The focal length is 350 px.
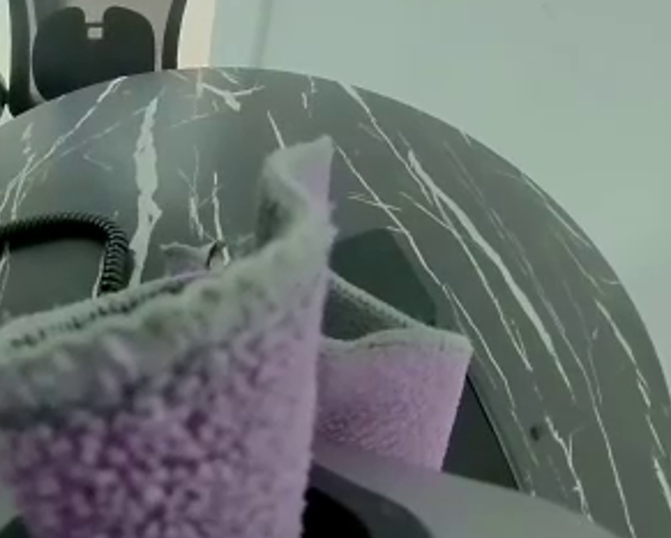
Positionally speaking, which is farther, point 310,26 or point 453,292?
point 310,26

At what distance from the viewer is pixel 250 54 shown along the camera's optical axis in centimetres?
71.3

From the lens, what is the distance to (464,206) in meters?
0.39

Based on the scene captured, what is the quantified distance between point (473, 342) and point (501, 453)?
8.2 cm

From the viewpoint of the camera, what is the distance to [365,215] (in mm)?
322

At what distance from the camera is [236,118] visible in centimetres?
36.9

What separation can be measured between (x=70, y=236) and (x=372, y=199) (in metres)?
0.27

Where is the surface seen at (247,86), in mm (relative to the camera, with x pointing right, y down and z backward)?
(-109, -254, -438)

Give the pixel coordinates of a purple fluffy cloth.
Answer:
[144, 435]

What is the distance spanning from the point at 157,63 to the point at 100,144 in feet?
2.02

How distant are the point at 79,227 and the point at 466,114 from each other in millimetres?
747

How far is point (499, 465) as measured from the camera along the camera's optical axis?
0.691ft

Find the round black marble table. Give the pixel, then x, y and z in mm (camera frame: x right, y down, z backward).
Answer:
(513, 296), at (162, 25, -322)

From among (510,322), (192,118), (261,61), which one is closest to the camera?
(510,322)

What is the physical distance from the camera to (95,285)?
0.601ft

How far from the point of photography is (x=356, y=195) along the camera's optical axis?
339 millimetres

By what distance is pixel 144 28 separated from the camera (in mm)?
649

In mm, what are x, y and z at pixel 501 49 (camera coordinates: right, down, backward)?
(344, -410, -622)

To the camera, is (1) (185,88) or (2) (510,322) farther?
(1) (185,88)
